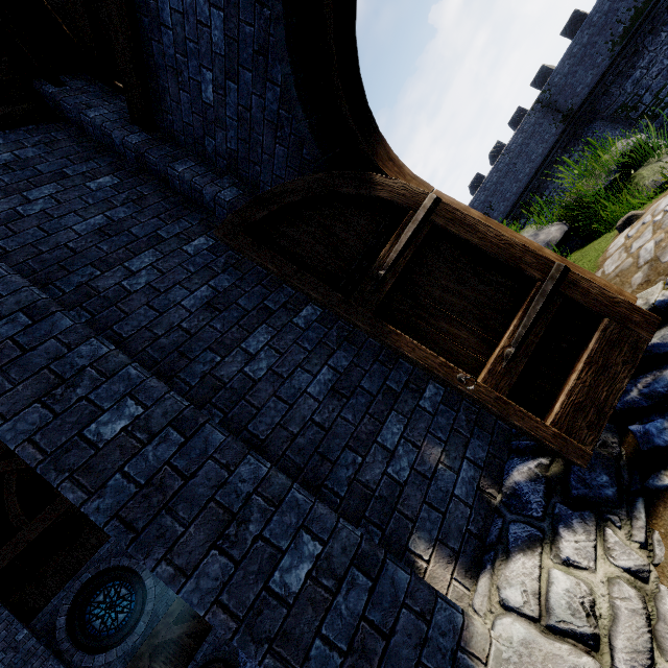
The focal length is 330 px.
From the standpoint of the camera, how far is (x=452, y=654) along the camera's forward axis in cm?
191

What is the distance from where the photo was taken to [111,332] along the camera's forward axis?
2.89 metres

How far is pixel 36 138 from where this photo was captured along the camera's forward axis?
418 centimetres

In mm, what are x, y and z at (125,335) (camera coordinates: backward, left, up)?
(-2910, 1814, -14)

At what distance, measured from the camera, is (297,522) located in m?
2.12

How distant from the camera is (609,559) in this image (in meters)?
2.23

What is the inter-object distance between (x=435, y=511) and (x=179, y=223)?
155 inches

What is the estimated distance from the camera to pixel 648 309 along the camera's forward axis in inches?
113

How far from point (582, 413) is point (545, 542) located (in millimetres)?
966

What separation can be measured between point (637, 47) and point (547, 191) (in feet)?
26.7

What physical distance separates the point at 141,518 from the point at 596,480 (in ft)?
10.5

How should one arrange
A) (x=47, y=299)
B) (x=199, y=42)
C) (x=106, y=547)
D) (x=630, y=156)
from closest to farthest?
1. (x=47, y=299)
2. (x=199, y=42)
3. (x=630, y=156)
4. (x=106, y=547)

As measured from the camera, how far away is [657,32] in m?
18.4

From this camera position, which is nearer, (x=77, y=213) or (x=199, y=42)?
(x=199, y=42)

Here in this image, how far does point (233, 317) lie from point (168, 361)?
72cm

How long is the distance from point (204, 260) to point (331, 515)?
111 inches

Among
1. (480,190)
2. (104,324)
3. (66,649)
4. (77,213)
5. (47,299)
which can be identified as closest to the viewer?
(47,299)

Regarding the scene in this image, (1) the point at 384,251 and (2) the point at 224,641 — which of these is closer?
(1) the point at 384,251

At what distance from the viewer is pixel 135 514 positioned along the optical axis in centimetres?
195

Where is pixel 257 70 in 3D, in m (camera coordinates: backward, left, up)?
(-3.20, 0.73, 2.52)

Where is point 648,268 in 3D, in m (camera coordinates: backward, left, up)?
(-3.32, -3.13, 0.65)

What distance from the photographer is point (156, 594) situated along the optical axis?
35.3ft
